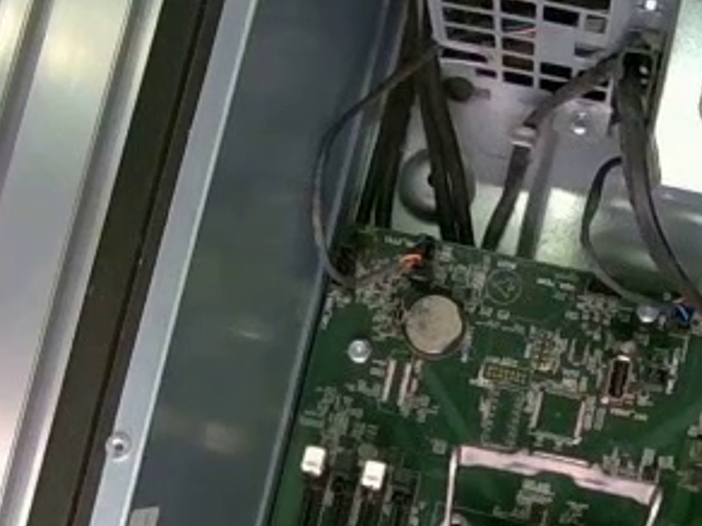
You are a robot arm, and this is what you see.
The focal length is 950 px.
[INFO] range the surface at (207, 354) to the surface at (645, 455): 15.6 centimetres
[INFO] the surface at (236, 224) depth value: 24.2 centimetres
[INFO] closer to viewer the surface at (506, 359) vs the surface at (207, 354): the surface at (207, 354)
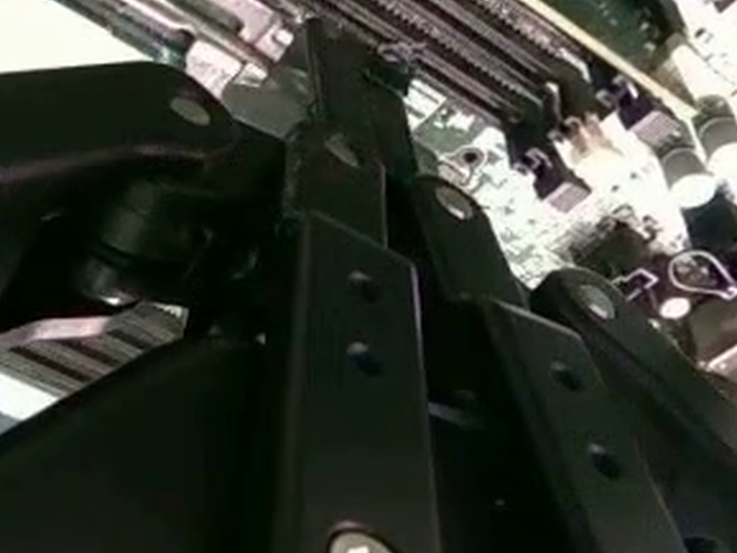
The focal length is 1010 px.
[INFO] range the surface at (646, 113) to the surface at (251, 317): 9.5 centimetres
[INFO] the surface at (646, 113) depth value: 16.7 centimetres
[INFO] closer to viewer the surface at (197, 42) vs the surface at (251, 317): the surface at (251, 317)
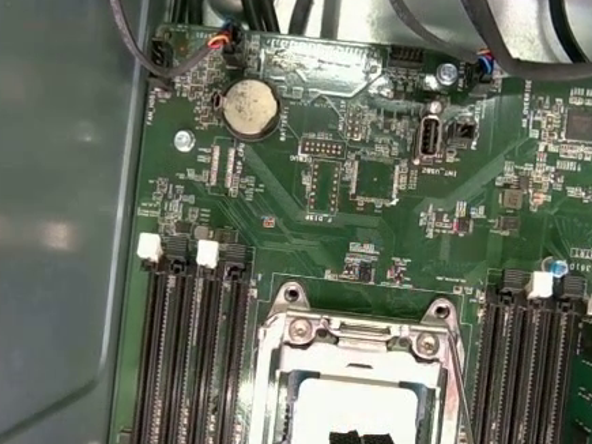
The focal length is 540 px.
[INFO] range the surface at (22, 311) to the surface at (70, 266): 2.6 centimetres
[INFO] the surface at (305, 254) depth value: 20.0 centimetres
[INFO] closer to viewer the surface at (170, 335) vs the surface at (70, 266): the surface at (70, 266)
